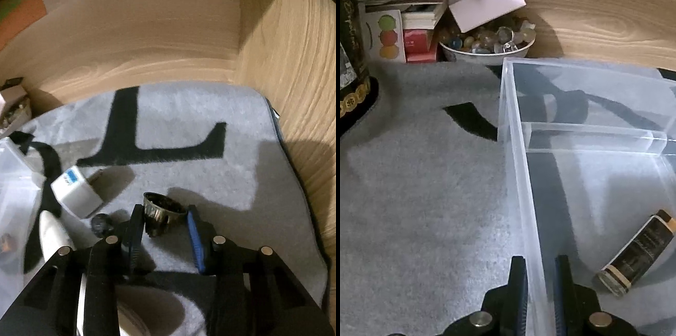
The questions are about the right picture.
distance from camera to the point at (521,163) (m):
0.13
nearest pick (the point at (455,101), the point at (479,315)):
point at (479,315)
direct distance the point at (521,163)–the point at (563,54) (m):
0.30
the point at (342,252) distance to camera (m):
0.16
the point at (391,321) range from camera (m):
0.14
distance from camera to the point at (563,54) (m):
0.38
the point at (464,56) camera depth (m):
0.27
